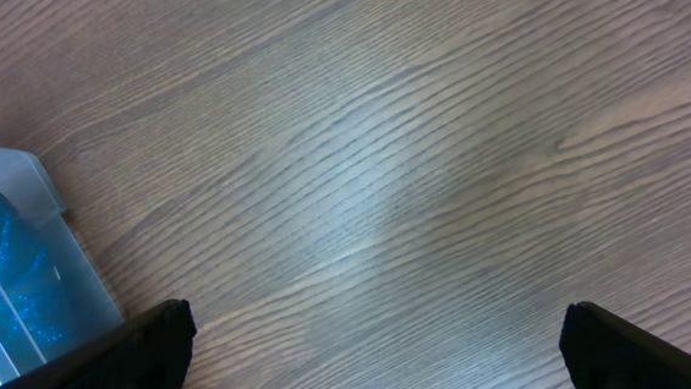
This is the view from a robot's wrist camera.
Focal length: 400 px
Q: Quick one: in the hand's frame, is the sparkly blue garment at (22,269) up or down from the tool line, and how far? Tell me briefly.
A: Move 12.8 centimeters down.
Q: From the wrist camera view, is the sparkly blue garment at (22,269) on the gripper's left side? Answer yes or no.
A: yes
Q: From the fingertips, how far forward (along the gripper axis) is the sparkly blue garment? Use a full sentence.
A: The forward offset of the sparkly blue garment from the gripper's fingertips along the approach axis is 18.3 centimeters.
